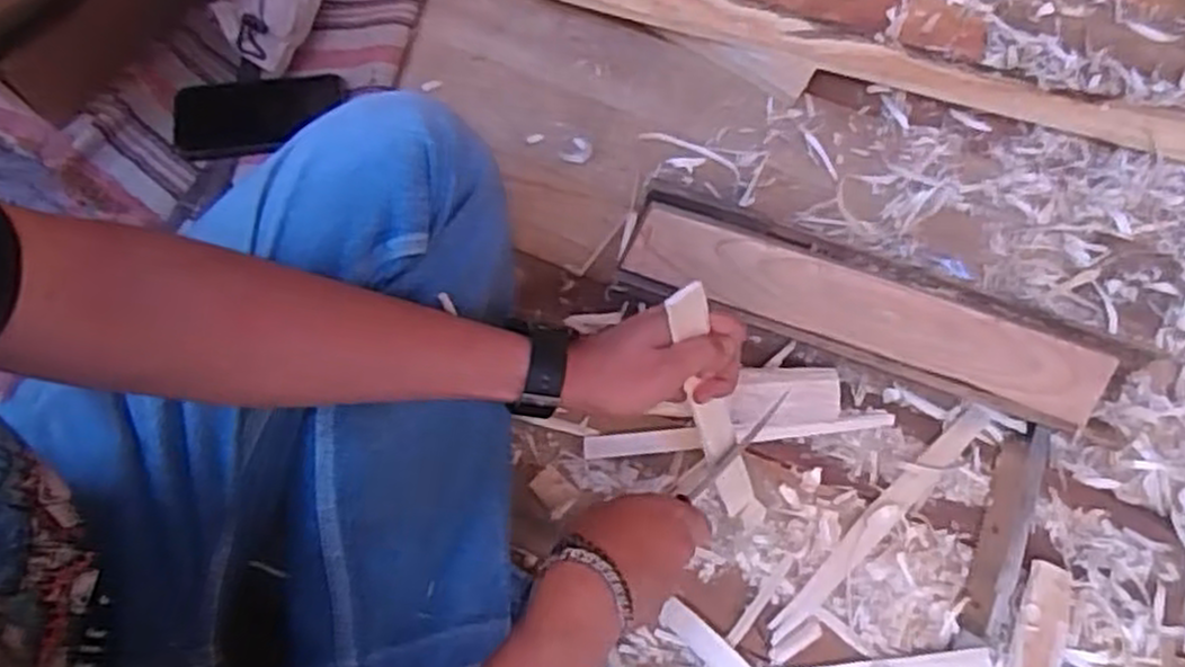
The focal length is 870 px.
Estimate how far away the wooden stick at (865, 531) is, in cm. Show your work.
Edges: (984, 410), (770, 633)
Real size across the view ~ 24.1 cm
Size in pixels = sqrt((984 - 770)**2 + (633 - 410)**2) = 309 px
Distance = focal length * real size / size in pixels = 870 * 24.1 / 309 = 67.9 cm
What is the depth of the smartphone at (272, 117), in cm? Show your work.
Edges: (173, 111), (349, 95)
Real size across the view ~ 16.0 cm
Size in pixels = sqrt((349 - 173)**2 + (111 - 95)**2) = 177 px
Distance = focal length * real size / size in pixels = 870 * 16.0 / 177 = 78.6 cm
